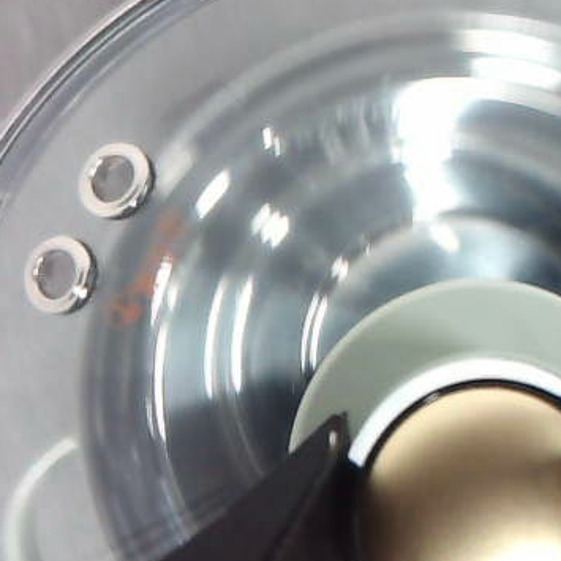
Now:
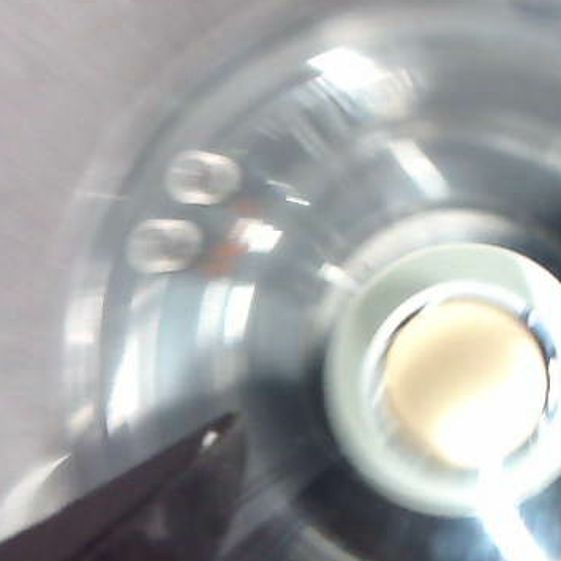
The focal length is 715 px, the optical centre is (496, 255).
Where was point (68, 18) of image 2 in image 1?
out of view
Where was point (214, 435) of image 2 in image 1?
on the gripper
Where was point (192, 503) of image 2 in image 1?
on the gripper
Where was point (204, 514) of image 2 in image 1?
on the gripper
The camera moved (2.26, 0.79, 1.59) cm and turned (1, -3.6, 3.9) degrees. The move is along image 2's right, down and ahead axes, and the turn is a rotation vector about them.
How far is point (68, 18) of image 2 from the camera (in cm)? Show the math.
Same point in image 1: out of view, so can't triangulate
Estimated depth ≈ 37.1 cm
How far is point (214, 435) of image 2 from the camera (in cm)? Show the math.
Same point in image 1: it moves with the camera, so can't triangulate
Estimated depth ≈ 11.3 cm
